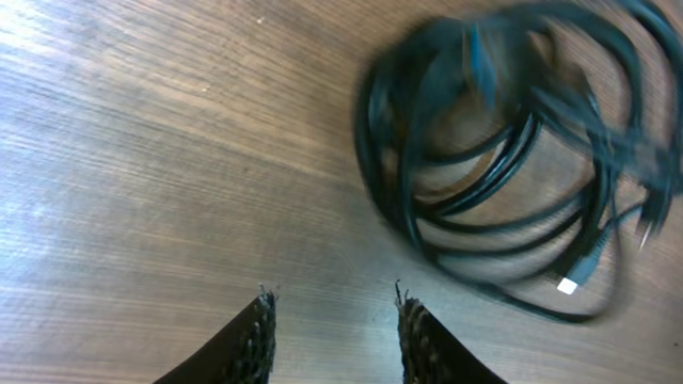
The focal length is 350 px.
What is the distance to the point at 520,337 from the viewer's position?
268mm

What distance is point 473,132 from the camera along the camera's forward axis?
18.2cm

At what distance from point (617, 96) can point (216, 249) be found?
24.3 cm

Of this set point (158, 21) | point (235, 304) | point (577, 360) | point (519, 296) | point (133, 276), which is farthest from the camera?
point (577, 360)

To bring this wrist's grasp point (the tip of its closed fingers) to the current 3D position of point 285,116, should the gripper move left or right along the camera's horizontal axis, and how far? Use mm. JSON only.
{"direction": "left", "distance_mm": 23}

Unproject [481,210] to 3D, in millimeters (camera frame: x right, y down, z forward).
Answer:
(83, 10, 205)

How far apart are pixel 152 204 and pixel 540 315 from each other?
0.278 metres

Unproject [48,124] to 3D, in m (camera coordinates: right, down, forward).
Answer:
(-0.105, -0.025, 0.122)

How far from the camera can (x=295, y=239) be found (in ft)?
0.563

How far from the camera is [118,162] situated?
0.134 metres

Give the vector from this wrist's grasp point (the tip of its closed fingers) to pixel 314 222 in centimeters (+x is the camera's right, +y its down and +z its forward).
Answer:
(-1.3, -1.9, 7.6)

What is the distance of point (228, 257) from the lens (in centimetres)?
16.4

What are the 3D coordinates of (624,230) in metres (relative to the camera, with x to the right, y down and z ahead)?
(0.215, 0.029, 0.260)

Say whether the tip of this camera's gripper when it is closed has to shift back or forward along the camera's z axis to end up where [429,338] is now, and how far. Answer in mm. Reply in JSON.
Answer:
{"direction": "back", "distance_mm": 25}

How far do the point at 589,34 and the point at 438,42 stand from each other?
93mm

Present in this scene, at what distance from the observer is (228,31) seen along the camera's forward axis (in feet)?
0.423

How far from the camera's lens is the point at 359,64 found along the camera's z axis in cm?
14.9

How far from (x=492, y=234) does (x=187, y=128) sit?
181mm

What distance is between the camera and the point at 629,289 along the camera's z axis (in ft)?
0.967

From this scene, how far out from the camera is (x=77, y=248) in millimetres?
140

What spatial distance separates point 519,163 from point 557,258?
0.308 ft

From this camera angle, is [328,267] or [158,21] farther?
[328,267]

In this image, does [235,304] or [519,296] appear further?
[519,296]

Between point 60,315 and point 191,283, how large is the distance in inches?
2.13

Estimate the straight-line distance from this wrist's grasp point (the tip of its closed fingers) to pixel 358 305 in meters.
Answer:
0.111

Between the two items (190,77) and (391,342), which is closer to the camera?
(190,77)

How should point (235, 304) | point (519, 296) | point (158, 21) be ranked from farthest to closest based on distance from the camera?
point (519, 296) > point (235, 304) > point (158, 21)
